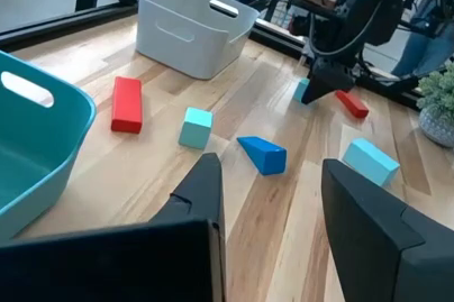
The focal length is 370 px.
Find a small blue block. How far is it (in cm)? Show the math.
Location: (266, 154)
Edge pixels: (244, 148), (284, 166)
Size in the image = sqrt((284 - 244)**2 + (166 - 148)**2) = 44 px
Real size ~ 5.0 cm
Distance = focal length * real size / size in the image = 370 * 5.0 / 44 = 42.0 cm
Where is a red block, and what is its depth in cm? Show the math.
Location: (126, 118)
Edge pixels: (112, 104), (140, 105)
Size in the image = sqrt((140 - 112)**2 + (105 - 104)**2) = 28 px
Real size ~ 2.8 cm
Distance = focal length * real size / size in the image = 370 * 2.8 / 28 = 37.0 cm
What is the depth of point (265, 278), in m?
0.284
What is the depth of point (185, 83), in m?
0.506
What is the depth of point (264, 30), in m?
0.809
